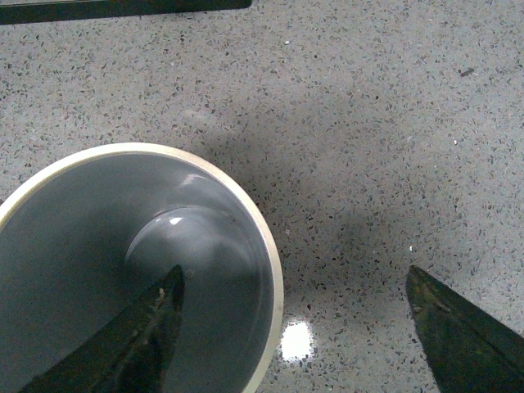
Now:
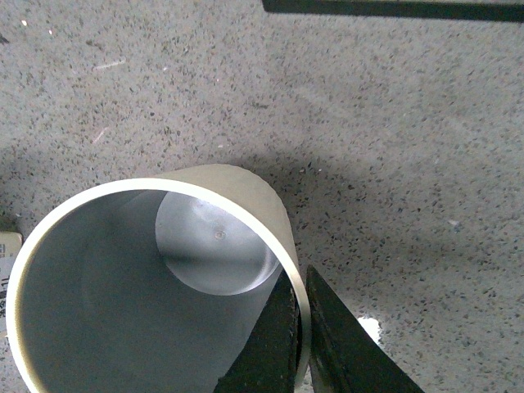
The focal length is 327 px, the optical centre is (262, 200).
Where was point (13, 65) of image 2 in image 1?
out of view
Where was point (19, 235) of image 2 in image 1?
out of view
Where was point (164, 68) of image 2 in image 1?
out of view
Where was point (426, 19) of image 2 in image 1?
[52, 22]
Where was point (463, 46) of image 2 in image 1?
[89, 43]
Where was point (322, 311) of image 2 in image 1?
on the gripper
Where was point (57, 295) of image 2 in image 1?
on the gripper
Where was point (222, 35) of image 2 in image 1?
out of view
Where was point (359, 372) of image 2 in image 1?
on the gripper
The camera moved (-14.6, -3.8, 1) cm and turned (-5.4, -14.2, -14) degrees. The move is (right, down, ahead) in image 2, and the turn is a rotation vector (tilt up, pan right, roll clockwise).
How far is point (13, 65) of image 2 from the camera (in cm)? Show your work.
In image 1: out of view, so can't triangulate
Estimated depth ≈ 24.2 cm
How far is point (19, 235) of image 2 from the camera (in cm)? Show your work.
In image 1: out of view, so can't triangulate
Estimated depth ≈ 22.7 cm
